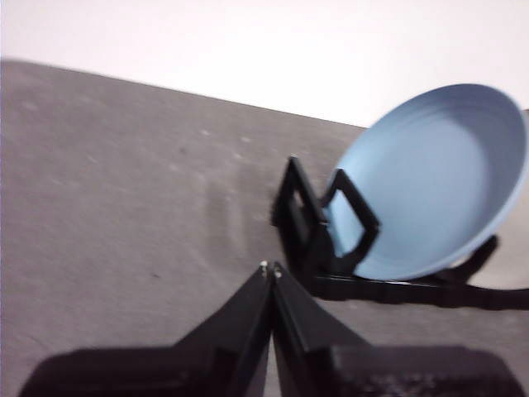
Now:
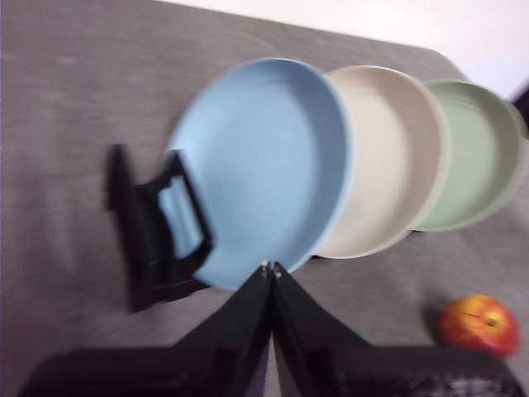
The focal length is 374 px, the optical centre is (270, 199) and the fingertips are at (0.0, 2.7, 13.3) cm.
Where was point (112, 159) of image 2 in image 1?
[286, 170]
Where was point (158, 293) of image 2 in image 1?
[318, 282]
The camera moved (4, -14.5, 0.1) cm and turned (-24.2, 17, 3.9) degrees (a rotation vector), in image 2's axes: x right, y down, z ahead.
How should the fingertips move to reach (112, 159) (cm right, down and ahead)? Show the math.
Same point in image 1: (286, 170)
Lens distortion: small
Corrected for the turn = (286, 170) rotated by (24.2, -17, -3.9) degrees = (157, -8)
Parallax in y = -8 − 159 = -167 px
Pixels from centre = -8 − 199 = -207 px
Depth = (focal length × move down − pixels from centre × move ahead) ÷ parallax = (374 × (-14.5) − (-207) × 0.1) ÷ (-167) = (-5423 − (-20.7)) ÷ (-167) = -5402.3 ÷ (-167) = 32.3 cm
Right of the camera ≈ -13.5 cm
Down from the camera ≈ -3.4 cm
From the fingertips = (right, down, depth) − fingertips = (-13.5, -3.4, 32.3) − (0.0, 2.7, 13.3) = (-13.5, -6.1, 19.0) cm
Would closing now pinch that exact spot? no
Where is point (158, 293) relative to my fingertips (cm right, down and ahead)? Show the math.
Same point in image 1: (318, 282)
Lens distortion: small
Corrected for the turn = (318, 282) rotated by (24.2, -17, -3.9) degrees = (205, 121)
Parallax in y = 121 − 293 = -172 px
Pixels from centre = 121 − 199 = -78 px
Depth = (focal length × move down − pixels from centre × move ahead) ÷ parallax = (374 × (-14.5) − (-78) × 0.1) ÷ (-172) = (-5423 − (-7.8)) ÷ (-172) = -5415.2 ÷ (-172) = 31.5 cm
Right of the camera = (x − centre x) × depth ÷ focal length = (158 − 270) × 31.5 ÷ 374 = -9.4 cm
Down from the camera = (y − centre y) × depth ÷ focal length = (293 − 199) × 31.5 ÷ 374 = 7.9 cm
From the fingertips = (right, down, depth) − fingertips = (-9.4, 7.9, 31.5) − (0.0, 2.7, 13.3) = (-9.4, 5.2, 18.2) cm
Would closing now pinch that exact spot? no
